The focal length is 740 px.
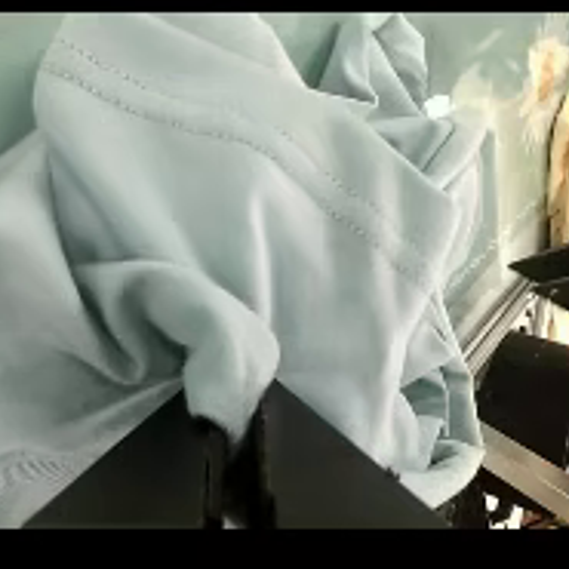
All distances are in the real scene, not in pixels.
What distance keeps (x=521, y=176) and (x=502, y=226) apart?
46mm

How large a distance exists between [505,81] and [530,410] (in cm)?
23.0

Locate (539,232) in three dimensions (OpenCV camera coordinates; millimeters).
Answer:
(238, -49, 701)

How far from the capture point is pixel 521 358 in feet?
1.857

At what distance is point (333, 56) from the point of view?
31.3cm

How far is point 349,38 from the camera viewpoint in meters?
0.315

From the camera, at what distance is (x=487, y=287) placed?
59.6 centimetres

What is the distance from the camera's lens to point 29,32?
0.615 ft

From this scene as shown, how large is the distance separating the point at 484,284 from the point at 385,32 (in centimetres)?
29.6

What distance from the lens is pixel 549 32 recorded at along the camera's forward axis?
1.876ft

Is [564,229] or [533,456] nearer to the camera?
[533,456]

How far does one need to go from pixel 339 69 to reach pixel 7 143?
0.537 feet

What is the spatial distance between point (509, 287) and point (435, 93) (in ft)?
0.902

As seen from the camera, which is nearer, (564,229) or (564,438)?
(564,438)

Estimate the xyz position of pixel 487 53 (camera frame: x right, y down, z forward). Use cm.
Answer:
(12.9, -14.7, 47.5)

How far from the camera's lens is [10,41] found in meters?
0.184

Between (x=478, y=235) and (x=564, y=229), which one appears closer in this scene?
(x=478, y=235)

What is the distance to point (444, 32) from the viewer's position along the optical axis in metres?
0.411

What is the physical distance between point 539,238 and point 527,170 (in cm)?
10.8

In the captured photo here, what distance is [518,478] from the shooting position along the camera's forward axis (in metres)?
0.482

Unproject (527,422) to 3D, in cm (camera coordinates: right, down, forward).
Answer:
(16.9, 9.7, 52.4)
